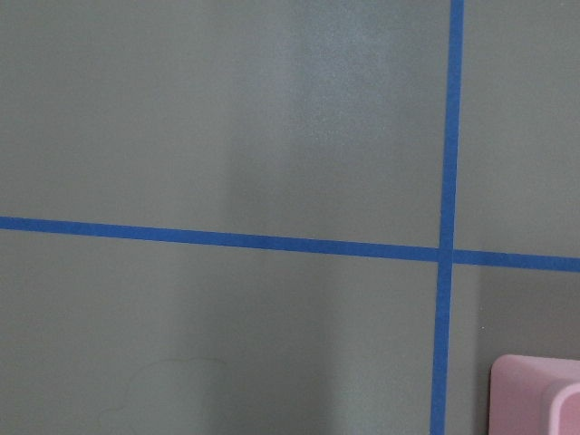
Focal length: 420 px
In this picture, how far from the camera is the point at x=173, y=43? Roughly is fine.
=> That's 34 cm.
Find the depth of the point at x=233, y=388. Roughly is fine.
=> I'd say 31 cm.
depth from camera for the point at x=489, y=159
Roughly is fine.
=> I'd say 31 cm.
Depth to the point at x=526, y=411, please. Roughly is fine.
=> The camera is 22 cm from the point at x=526, y=411.
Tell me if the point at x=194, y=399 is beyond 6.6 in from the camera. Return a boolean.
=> True
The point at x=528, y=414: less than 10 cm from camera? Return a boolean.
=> False
